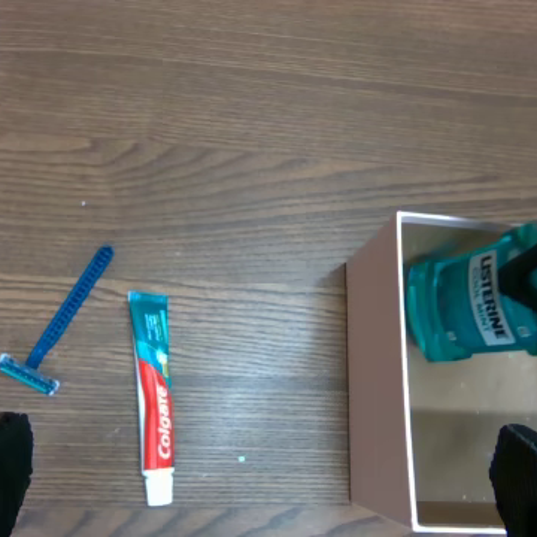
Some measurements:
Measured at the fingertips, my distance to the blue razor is 0.29 m.
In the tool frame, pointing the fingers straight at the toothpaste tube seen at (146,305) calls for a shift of 0.08 m left and 0.11 m down.
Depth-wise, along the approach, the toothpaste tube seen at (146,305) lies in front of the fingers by 0.24 m.
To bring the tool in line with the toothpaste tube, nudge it left.
